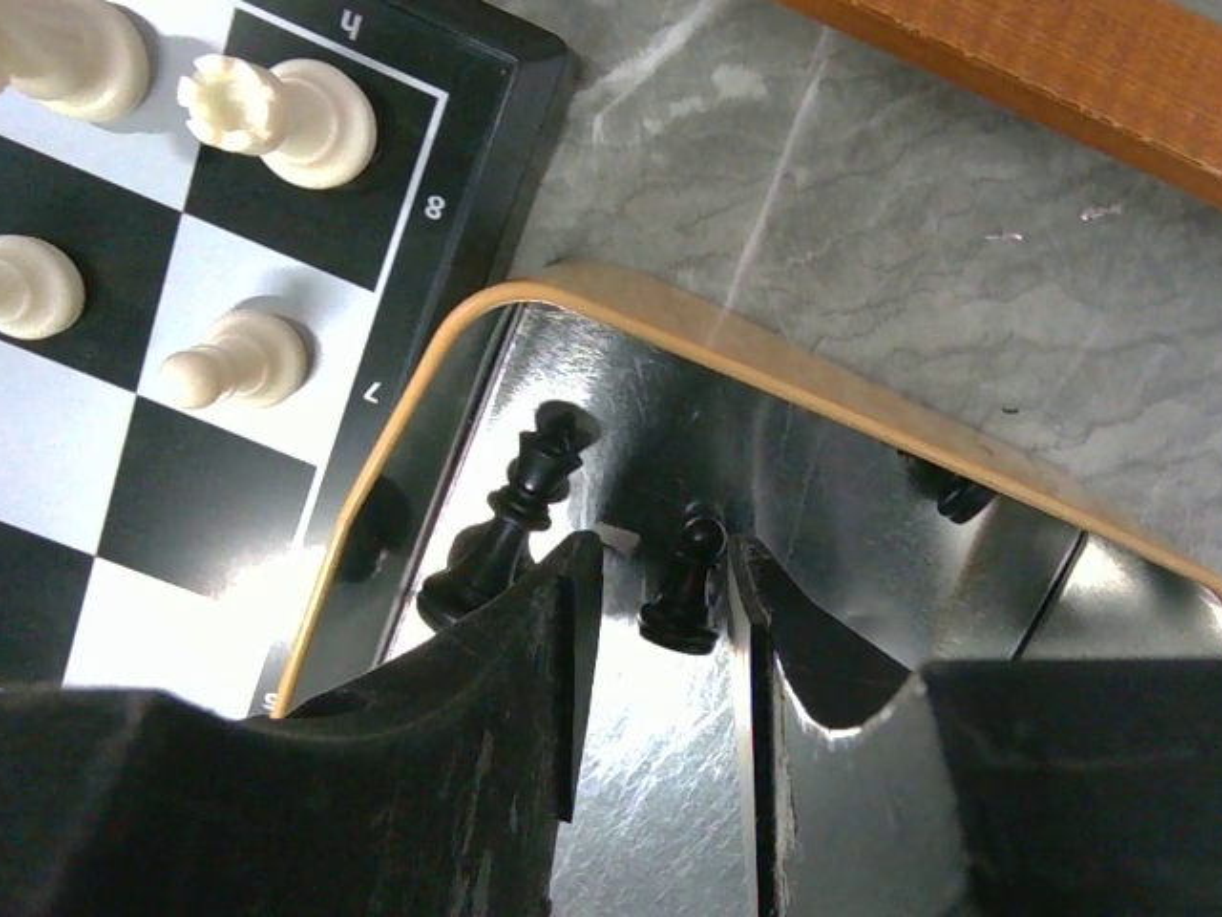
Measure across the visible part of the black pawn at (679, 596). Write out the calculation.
Actual size: about 2.4 cm
Opposite edges: (675, 651), (687, 521)
Size in the image = sqrt((687 - 675)^2 + (651 - 521)^2) = 131 px
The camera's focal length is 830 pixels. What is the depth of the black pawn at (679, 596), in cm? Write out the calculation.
Depth = focal length * actual size / size in the image = 830 * 2.4 / 131 = 15.2 cm
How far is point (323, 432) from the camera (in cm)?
13.8
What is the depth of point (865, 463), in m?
0.154
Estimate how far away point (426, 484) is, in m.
0.150
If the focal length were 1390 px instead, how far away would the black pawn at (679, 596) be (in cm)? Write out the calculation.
Depth = focal length * actual size / size in the image = 1390 * 2.4 / 131 = 25.5 cm
